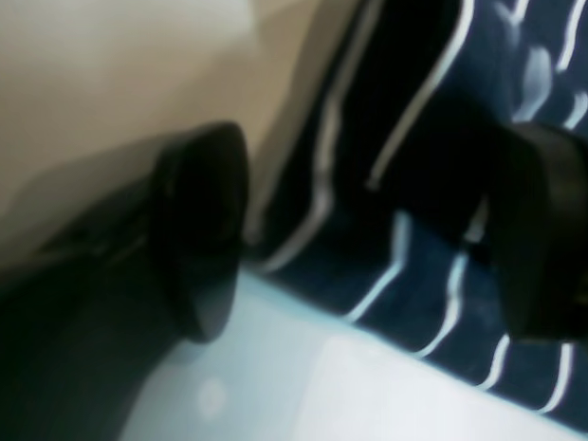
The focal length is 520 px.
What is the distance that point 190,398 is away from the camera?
0.111 m

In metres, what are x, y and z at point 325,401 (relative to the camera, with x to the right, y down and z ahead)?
(0.008, 0.042, 0.125)

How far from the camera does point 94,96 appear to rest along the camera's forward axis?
0.102 m

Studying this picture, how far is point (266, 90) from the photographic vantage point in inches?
4.56

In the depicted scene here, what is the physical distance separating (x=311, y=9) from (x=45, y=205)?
0.070m

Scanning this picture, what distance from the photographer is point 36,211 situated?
0.100 m

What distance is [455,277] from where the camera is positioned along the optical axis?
0.431 ft

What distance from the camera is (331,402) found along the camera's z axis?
0.411ft

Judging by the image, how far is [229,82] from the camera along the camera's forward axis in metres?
0.112

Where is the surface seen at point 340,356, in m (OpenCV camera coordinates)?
(0.012, 0.032, 0.126)

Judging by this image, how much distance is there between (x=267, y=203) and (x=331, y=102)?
27 millimetres

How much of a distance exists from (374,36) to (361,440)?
0.320ft

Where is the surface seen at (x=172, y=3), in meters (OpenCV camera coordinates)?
(-0.024, -0.044, 0.107)

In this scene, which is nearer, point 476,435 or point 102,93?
point 102,93

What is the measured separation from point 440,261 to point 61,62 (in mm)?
93

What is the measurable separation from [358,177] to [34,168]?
6.3 centimetres

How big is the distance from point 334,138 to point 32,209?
59 millimetres

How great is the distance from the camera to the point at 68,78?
10.0cm

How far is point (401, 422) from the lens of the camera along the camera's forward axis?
0.133 meters
